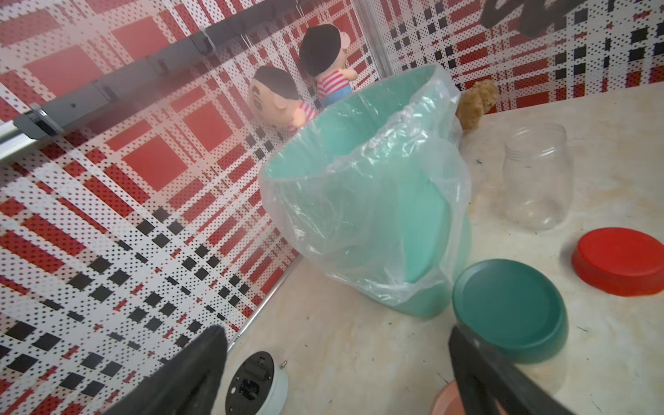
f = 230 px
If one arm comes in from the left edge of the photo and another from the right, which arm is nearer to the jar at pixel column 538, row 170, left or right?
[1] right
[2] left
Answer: [1]
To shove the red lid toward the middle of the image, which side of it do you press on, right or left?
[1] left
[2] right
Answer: [2]
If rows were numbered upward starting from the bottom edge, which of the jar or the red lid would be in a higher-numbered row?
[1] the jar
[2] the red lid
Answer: [1]
